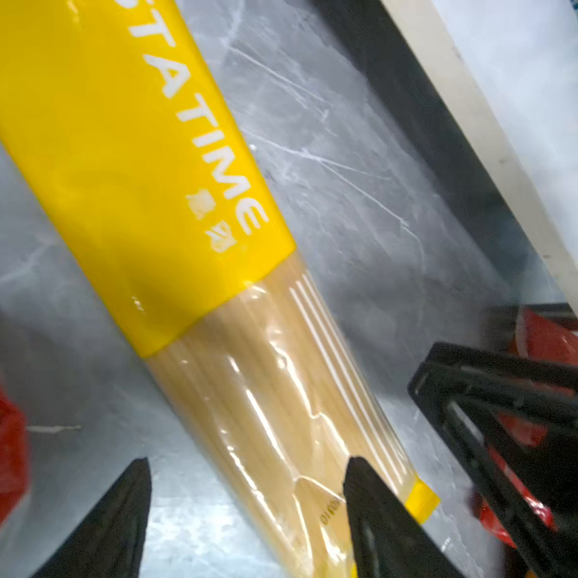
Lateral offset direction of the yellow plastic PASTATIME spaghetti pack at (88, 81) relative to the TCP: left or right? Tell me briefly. The answer is left.
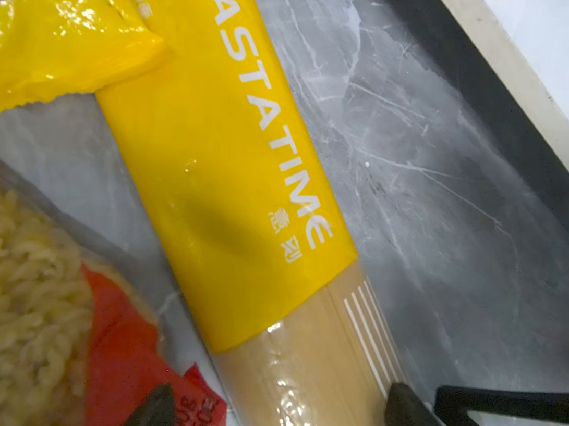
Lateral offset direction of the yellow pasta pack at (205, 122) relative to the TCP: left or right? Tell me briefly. The answer is left.
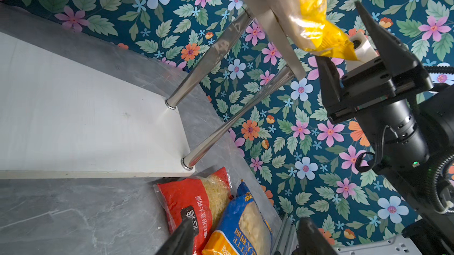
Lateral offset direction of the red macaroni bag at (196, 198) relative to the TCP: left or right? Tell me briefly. The answer is left.
